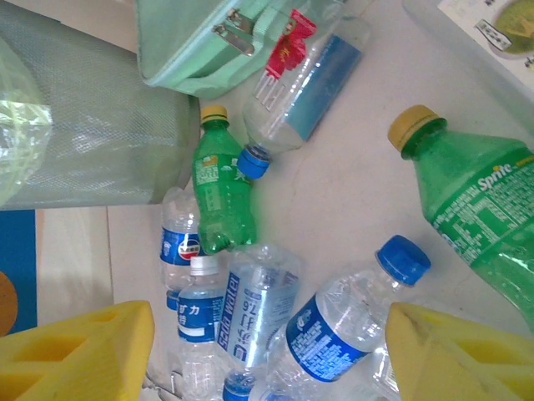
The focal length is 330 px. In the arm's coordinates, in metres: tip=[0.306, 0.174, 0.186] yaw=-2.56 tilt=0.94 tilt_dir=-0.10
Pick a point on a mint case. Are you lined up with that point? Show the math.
Mint case: at (193, 43)
Where the gripper would land if lowered vertically: (464, 265)
Error right in the image ≈ -0.190 m
Error up in the image ≈ 0.192 m
Image right, in the arm's axes = (cos(yaw), sin(yaw)) = (cos(-2.56), sin(-2.56)) = (-0.836, -0.549)
Image up, in the arm's axes = (-sin(yaw), cos(yaw)) = (0.549, -0.836)
Move = error right × image right + error up × image up = -0.190 × (-0.836, -0.549) + 0.192 × (0.549, -0.836) = (0.264, -0.056) m
New position = tip + move = (0.306, 0.174) + (0.264, -0.056) = (0.570, 0.118) m
Distance to move = √(0.264² + (-0.056)²) = 0.270 m
Lined up (within 0.02 m)? 0.270 ≥ 0.02, so no
